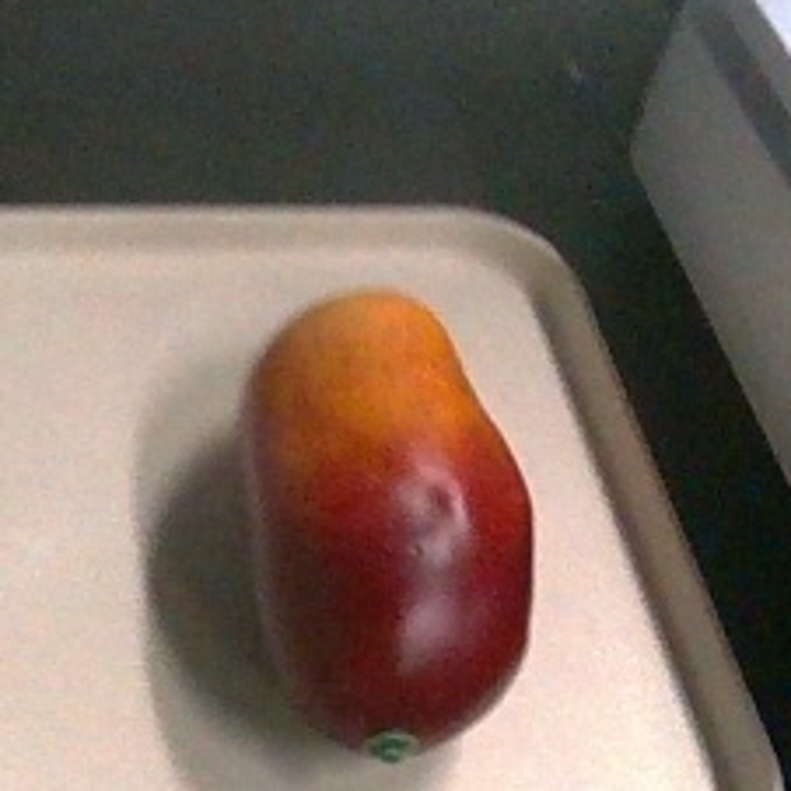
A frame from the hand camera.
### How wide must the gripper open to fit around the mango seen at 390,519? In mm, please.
That'd be about 57 millimeters.

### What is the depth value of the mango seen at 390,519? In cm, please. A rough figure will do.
27 centimeters.

